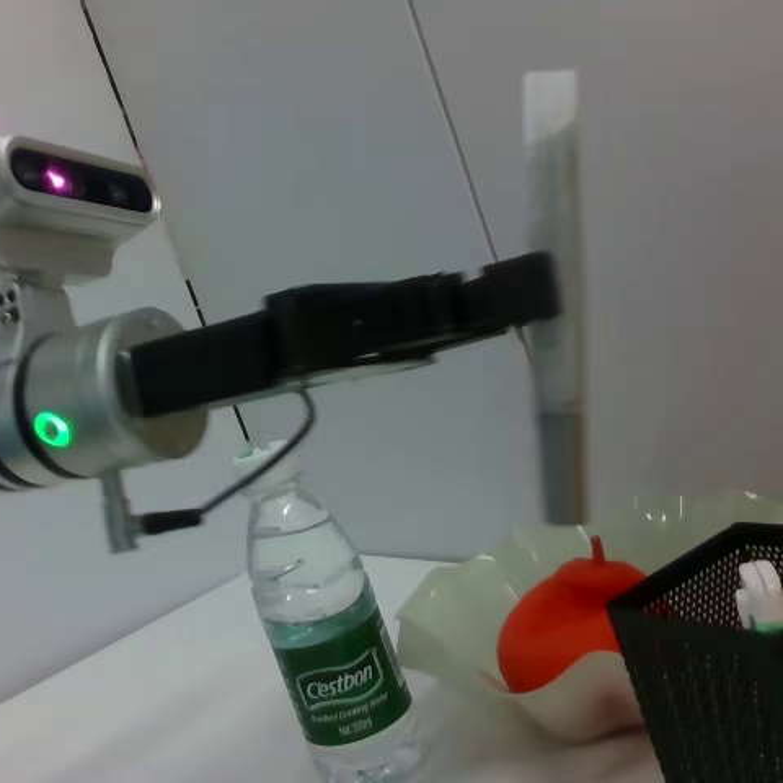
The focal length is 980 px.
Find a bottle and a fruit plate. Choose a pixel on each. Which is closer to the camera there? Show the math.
Bottle: pixel (314, 594), depth ≈ 49.1 cm
Fruit plate: pixel (451, 619), depth ≈ 57.3 cm
Compare the depths: 49.1 < 57.3
Closer: bottle
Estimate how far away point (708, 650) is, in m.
0.309
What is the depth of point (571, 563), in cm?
50.5
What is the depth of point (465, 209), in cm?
65.0
